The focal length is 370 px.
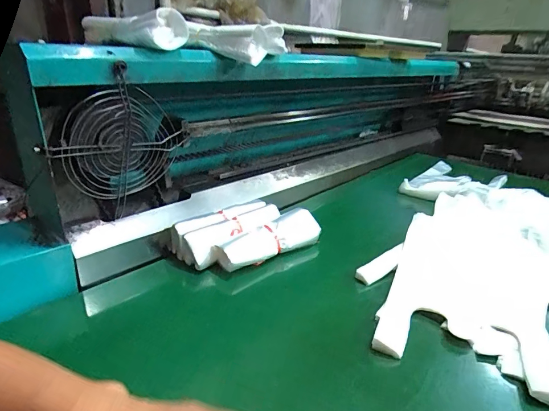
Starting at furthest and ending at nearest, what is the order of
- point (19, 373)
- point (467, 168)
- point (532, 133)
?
point (532, 133), point (467, 168), point (19, 373)

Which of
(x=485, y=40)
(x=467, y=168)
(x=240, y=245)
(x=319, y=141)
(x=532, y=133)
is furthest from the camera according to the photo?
(x=485, y=40)

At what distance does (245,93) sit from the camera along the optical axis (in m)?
0.694

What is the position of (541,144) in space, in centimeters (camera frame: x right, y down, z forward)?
(89.1, -20.4, 122.1)

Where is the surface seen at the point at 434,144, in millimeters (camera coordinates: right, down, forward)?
(632, -239, 1445)

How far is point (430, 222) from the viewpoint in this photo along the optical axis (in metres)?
0.675

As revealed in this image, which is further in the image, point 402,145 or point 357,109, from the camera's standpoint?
point 402,145

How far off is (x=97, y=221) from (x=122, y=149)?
12.6cm

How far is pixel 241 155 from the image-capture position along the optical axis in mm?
819

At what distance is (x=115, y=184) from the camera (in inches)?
21.39

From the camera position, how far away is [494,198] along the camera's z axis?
0.727 m

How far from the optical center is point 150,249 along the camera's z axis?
636 millimetres

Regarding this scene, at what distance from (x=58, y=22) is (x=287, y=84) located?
1.011 m

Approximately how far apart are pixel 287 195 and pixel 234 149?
16.6 cm

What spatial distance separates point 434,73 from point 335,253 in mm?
853

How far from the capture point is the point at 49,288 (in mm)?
547

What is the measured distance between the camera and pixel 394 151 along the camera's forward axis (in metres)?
1.169

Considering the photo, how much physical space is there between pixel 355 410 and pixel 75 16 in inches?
56.68

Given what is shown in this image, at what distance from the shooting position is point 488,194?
74.1cm

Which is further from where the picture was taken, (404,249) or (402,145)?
(402,145)

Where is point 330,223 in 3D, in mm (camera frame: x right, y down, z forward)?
(129, 42, 848)

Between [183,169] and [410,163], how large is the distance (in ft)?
2.529
